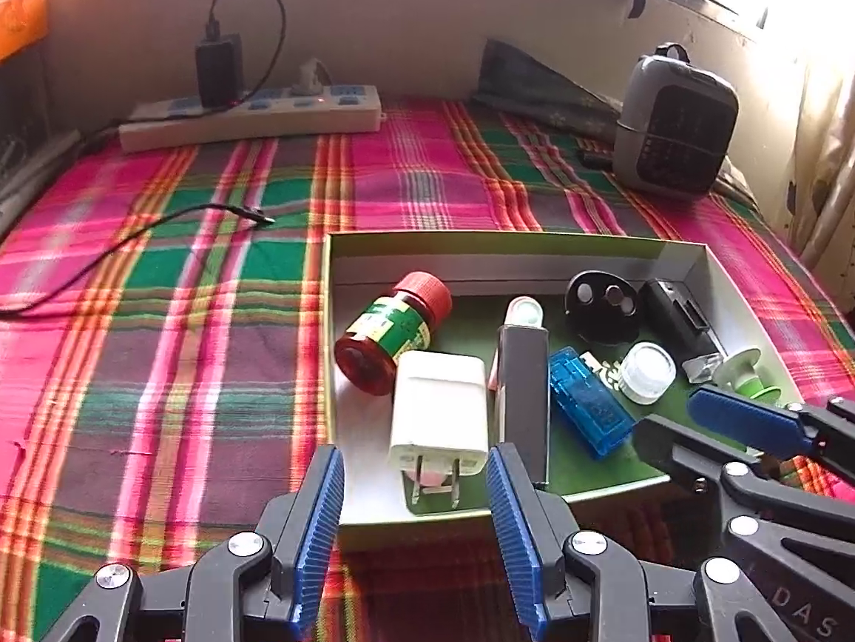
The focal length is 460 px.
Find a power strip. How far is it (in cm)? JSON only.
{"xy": [340, 107], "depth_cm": 37.4}
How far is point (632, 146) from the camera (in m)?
0.346
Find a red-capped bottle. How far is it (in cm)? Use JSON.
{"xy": [398, 321], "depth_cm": 18.8}
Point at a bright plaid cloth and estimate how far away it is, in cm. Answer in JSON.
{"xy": [131, 425], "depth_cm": 17.7}
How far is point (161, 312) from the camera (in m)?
0.223
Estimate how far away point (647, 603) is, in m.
0.060
